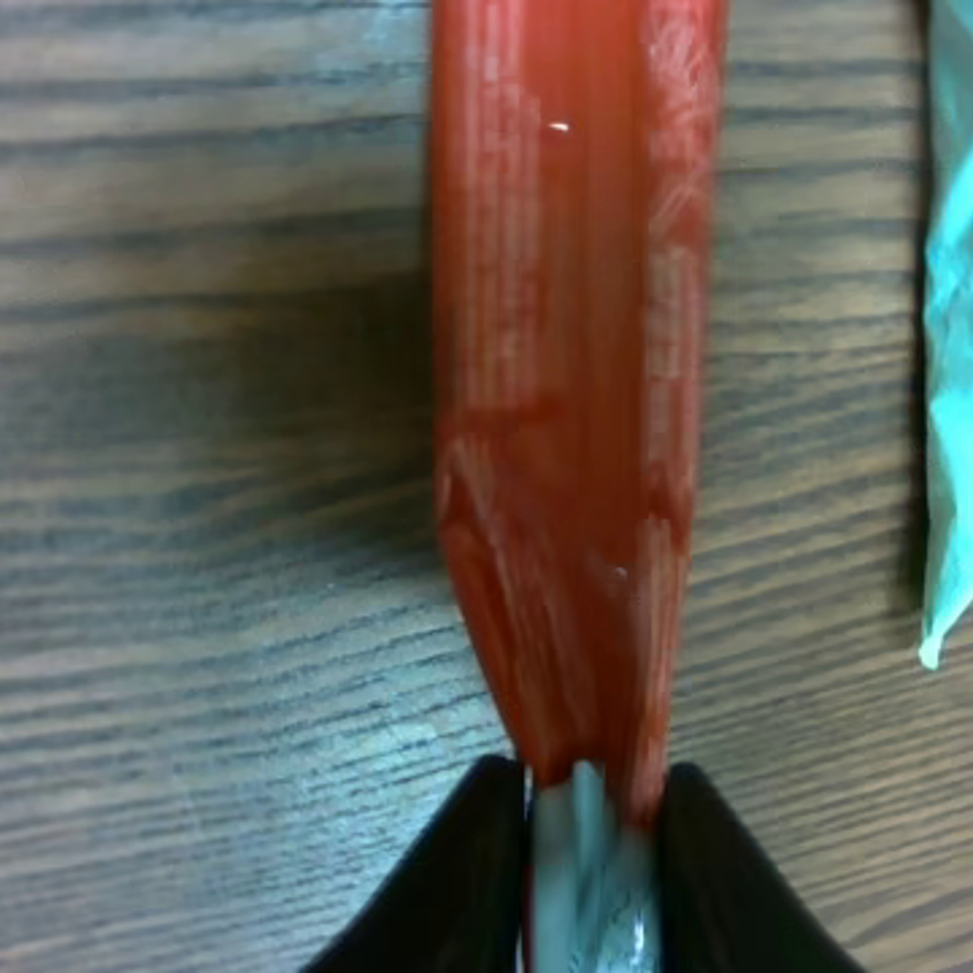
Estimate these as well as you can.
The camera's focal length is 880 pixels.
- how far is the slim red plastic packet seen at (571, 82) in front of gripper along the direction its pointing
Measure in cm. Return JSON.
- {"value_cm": 3.2}
